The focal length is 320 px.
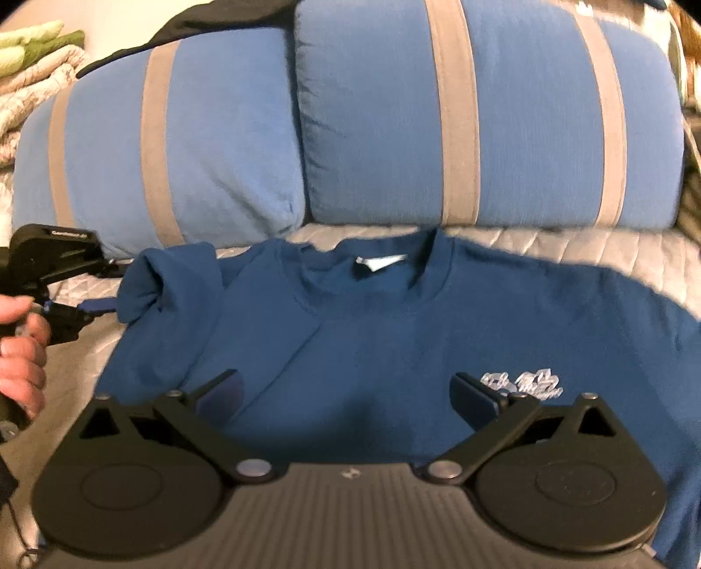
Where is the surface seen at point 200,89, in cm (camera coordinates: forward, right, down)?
(30.8, -18.0, -25.0)

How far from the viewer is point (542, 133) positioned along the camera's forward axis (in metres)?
0.28

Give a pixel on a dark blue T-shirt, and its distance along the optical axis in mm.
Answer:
(373, 332), 257 mm

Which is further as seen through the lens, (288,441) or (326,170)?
(326,170)

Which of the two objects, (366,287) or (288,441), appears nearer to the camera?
(288,441)

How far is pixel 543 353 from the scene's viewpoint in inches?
8.50

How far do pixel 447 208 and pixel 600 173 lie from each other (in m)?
0.21

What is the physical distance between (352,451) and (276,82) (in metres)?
0.39

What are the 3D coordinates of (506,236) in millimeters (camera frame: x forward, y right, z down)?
(345, 185, -68)

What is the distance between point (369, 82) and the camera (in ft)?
0.96

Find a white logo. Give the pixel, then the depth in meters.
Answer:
(521, 383), 0.202 meters

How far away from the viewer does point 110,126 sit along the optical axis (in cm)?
30.7

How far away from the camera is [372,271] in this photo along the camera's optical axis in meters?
0.31

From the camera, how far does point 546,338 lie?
0.23 m

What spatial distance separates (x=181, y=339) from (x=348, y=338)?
0.13 metres

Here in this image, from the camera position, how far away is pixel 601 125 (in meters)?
0.26

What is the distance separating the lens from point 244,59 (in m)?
0.31

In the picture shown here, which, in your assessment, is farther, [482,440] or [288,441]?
[288,441]

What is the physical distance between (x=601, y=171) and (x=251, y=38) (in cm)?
46.8

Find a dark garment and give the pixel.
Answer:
(189, 26)
